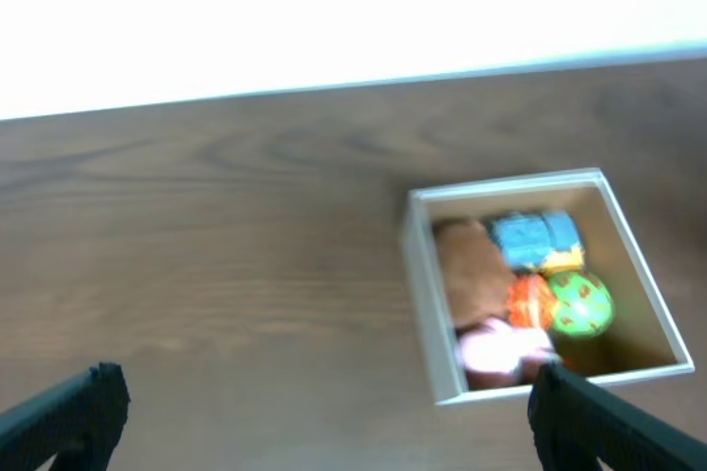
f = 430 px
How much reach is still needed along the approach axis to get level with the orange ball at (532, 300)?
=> About 0.251 meters.
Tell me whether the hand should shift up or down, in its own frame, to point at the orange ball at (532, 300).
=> Move down.
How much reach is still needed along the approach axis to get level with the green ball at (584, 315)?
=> About 0.253 meters.
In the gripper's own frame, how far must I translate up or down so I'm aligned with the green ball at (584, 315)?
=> Shift 0.170 meters down.
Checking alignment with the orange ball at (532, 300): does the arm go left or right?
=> Right for the orange ball at (532, 300).
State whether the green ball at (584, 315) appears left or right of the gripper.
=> I'm going with right.
